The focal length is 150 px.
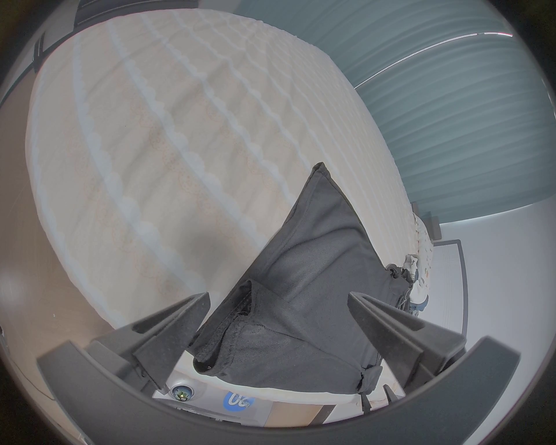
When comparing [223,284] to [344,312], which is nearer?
[223,284]

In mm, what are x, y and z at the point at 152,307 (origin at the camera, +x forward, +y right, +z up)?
(93, -105, -71)

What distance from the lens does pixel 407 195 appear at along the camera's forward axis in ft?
3.356

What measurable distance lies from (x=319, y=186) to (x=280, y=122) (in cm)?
12.5

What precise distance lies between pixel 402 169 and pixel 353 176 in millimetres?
1428

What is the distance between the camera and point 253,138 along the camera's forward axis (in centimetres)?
18.3

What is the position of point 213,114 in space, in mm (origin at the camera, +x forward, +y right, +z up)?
(152, -78, 133)

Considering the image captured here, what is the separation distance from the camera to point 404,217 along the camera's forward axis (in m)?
0.751

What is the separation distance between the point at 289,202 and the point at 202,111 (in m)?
0.160

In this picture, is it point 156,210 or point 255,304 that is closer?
point 156,210

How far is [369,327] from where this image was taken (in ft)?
0.216

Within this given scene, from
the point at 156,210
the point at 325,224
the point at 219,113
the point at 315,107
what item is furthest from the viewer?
the point at 315,107

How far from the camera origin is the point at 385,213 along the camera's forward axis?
47.8cm

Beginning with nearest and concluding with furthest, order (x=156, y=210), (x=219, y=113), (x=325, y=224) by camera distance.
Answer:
(x=156, y=210), (x=219, y=113), (x=325, y=224)

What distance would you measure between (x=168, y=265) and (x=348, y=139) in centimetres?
50.3

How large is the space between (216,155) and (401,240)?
0.844 metres

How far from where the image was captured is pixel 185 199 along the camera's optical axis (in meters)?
0.125

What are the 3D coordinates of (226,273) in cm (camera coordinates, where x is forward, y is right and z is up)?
(13.7, -4.9, -4.8)

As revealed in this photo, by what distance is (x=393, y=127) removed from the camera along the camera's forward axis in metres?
1.003

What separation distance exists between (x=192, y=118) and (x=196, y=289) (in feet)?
0.593

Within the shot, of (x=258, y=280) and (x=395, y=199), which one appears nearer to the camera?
(x=258, y=280)

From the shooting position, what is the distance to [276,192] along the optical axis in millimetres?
189

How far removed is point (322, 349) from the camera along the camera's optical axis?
0.637 ft
